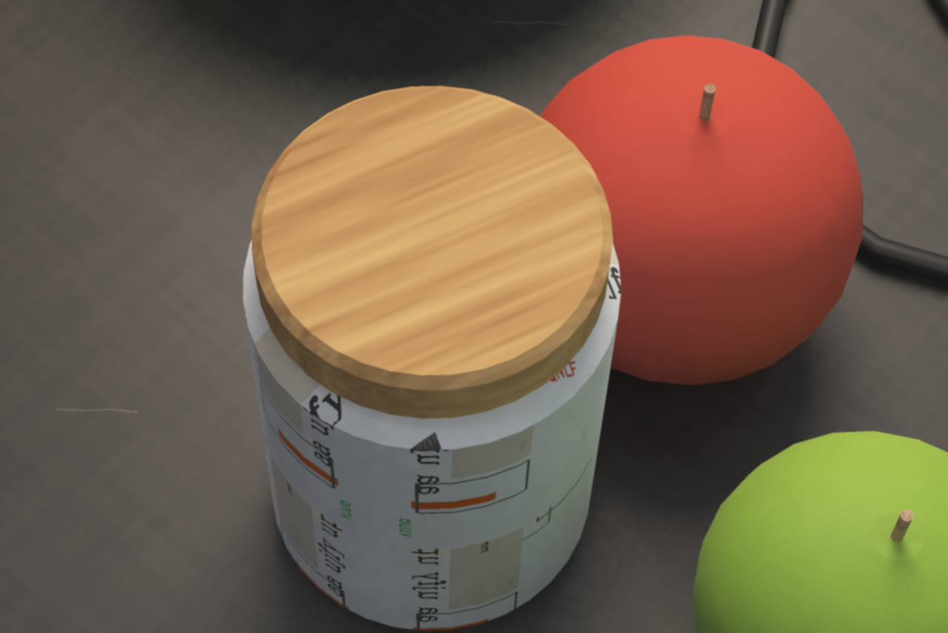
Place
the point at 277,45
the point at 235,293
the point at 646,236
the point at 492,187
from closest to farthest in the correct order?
the point at 492,187 < the point at 646,236 < the point at 235,293 < the point at 277,45

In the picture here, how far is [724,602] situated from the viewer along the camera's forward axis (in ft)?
1.402

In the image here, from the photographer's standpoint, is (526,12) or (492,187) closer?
(492,187)

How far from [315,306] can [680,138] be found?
108 mm

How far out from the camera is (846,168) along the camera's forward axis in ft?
1.540

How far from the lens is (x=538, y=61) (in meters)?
0.558

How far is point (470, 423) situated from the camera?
392 mm

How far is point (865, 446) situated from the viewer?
0.433m

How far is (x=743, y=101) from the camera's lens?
46.1 cm

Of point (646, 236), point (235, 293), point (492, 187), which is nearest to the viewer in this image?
point (492, 187)

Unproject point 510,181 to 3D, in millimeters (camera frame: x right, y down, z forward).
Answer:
(7, -26, 399)

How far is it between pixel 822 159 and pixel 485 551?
0.115 metres

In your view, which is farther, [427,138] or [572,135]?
[572,135]

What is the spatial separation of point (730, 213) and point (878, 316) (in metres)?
0.086

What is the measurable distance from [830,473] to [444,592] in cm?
8.7

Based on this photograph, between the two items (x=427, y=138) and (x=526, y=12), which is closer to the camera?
(x=427, y=138)

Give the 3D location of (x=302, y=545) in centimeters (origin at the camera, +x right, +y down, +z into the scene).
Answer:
(-3.8, 5.0, 46.1)

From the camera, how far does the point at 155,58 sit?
55.6 centimetres

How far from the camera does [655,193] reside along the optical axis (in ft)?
1.483

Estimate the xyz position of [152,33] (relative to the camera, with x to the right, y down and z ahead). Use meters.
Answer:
(-0.086, -0.076, 0.561)

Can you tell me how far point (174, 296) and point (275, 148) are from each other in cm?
5.0

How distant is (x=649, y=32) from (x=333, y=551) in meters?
0.189

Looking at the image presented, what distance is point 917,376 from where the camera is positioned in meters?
0.512
